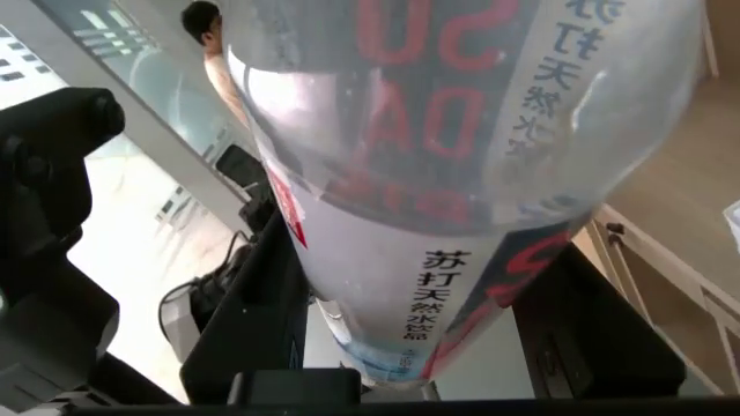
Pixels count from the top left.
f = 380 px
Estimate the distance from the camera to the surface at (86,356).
~0.235 m
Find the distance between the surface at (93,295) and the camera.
~0.243 m
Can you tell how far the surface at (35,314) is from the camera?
~0.213 m
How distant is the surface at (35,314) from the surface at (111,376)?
~0.073 m
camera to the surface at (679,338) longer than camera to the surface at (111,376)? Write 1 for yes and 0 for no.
1
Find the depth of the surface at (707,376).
~0.853 m
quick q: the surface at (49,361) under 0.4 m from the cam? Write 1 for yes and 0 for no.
1
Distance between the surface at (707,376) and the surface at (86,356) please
~1.166 m
